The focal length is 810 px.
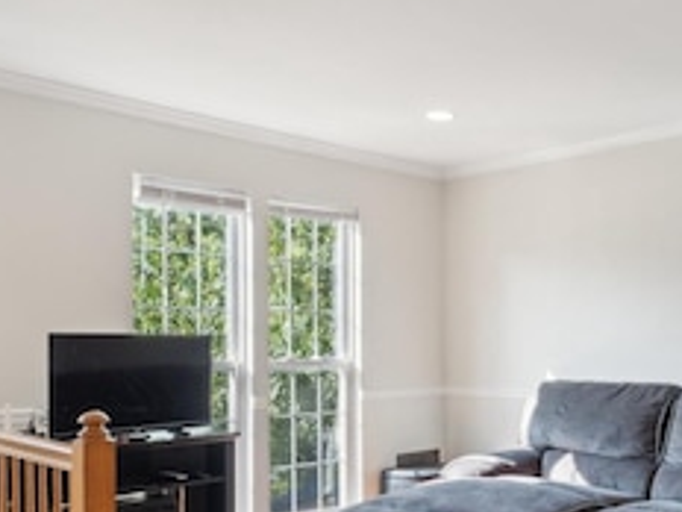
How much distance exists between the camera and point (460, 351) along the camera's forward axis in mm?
5705

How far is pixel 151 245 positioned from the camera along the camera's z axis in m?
4.70

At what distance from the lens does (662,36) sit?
3172 millimetres

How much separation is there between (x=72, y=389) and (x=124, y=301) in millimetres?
666

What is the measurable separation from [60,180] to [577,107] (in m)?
2.57

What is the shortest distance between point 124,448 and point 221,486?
50cm

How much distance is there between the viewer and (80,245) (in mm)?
4428

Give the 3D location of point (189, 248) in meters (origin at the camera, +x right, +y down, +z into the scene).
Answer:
(-0.76, -0.01, 4.84)

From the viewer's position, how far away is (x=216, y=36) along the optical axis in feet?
11.7

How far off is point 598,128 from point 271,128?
188 centimetres

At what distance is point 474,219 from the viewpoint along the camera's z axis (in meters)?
5.70

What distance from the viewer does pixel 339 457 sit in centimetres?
530

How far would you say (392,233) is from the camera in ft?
18.5

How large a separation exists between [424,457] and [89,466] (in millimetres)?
3423

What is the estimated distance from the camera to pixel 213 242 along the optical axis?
194 inches

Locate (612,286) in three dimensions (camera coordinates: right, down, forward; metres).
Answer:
(1.65, 0.18, 4.70)

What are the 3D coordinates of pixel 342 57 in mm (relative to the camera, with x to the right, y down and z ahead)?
(49, -829, 3676)

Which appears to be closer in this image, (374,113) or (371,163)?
(374,113)

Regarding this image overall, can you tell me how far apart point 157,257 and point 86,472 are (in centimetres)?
240

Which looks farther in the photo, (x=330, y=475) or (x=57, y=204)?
(x=330, y=475)
